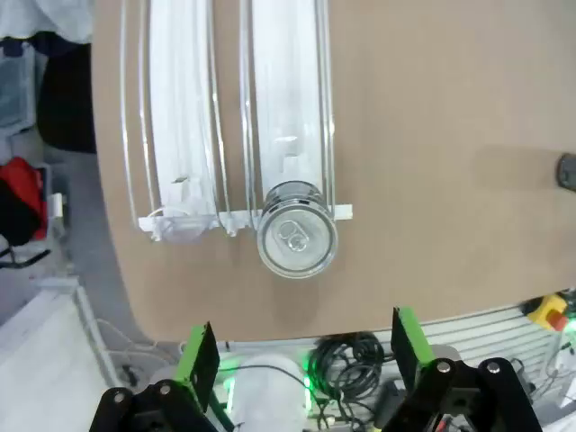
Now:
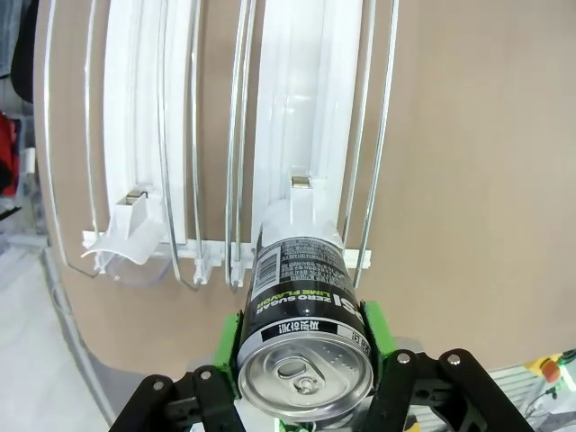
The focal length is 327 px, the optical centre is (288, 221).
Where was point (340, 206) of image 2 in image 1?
[322, 173]
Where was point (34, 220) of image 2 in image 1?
[64, 263]
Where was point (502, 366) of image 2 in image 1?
[494, 305]
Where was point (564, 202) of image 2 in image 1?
[505, 150]
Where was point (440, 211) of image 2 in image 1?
[396, 168]
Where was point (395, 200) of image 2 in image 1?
[360, 164]
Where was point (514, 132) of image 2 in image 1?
[442, 102]
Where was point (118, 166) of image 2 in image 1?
[167, 164]
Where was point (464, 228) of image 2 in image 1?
[419, 179]
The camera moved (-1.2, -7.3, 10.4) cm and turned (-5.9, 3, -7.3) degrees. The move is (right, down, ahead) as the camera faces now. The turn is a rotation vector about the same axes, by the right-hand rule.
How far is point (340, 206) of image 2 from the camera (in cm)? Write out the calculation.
Same point in image 1: (322, 173)
Lens distortion: small
Without the rotation = (322, 173) rotated by (5.9, -3, 7.3) degrees = (313, 142)
Parallax in y = 142 - 206 = -64 px
Pixels from centre = 142 - 221 = -79 px
Depth = (focal length * move down - pixels from centre * move ahead) / parallax = (327 * (-7.3) - (-79) * 10.4) / (-64) = (-2387.1 - (-821.6)) / (-64) = -1565.5 / (-64) = 24.5 cm
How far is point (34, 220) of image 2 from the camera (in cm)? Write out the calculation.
Same point in image 1: (64, 263)
Lens distortion: too large to triangulate
Depth ≈ 118.4 cm
